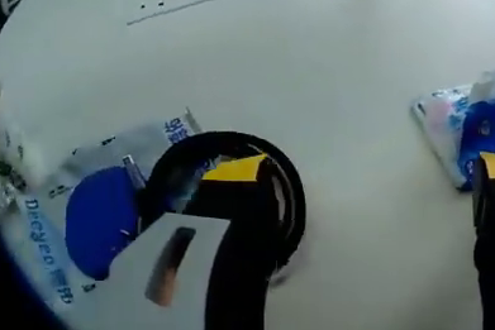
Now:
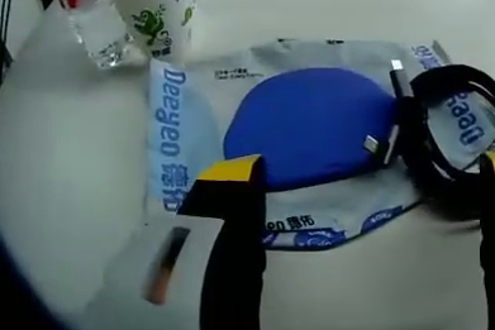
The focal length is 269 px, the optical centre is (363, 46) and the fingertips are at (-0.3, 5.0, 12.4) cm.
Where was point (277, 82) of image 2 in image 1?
[79, 191]
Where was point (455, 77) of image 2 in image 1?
[201, 146]
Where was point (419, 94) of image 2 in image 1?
[160, 176]
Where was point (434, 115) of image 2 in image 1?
[185, 191]
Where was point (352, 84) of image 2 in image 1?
[117, 181]
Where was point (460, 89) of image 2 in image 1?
[209, 154]
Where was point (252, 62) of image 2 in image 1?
[65, 177]
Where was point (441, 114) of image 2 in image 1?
[193, 185]
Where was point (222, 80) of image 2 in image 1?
[53, 199]
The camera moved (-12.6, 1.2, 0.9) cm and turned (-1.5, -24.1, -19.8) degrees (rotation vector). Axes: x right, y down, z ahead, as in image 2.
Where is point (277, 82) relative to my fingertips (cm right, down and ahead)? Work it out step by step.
Match in image 1: (79, 191)
Lens distortion: too large to triangulate
Depth by eye: about 16.2 cm
Right of the camera: about -5.4 cm
Down from the camera: about 2.3 cm
Offset = (right, down, depth) - fingertips = (-5.4, 2.3, 16.2) - (-0.3, 5.0, 12.4) = (-5.1, -2.7, 3.8) cm
Between the fingers? no
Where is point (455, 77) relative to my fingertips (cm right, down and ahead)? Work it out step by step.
Match in image 1: (201, 146)
Lens distortion: too large to triangulate
Depth by eye: about 17.5 cm
Right of the camera: about 6.3 cm
Down from the camera: about 2.1 cm
Offset = (right, down, depth) - fingertips = (6.3, 2.1, 17.5) - (-0.3, 5.0, 12.4) = (6.6, -2.9, 5.1) cm
Between the fingers? no
